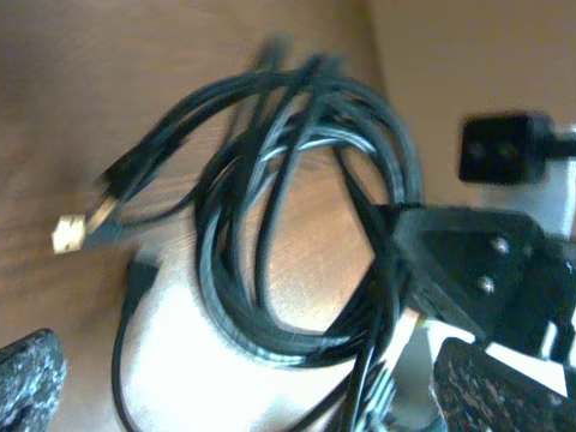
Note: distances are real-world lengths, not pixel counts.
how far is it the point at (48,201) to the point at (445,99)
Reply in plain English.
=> My estimate is 78.9 cm.
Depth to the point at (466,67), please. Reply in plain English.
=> Around 79.0 cm.
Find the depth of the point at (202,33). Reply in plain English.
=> Its depth is about 39.3 cm.
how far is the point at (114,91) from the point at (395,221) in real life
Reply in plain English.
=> Somewhere around 23.5 cm.
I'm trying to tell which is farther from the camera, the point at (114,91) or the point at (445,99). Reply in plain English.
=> I'd go with the point at (445,99).
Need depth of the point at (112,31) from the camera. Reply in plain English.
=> About 29.9 cm.
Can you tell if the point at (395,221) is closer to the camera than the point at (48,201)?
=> Yes.
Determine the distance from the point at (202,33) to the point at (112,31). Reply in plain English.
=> Roughly 11.5 cm.
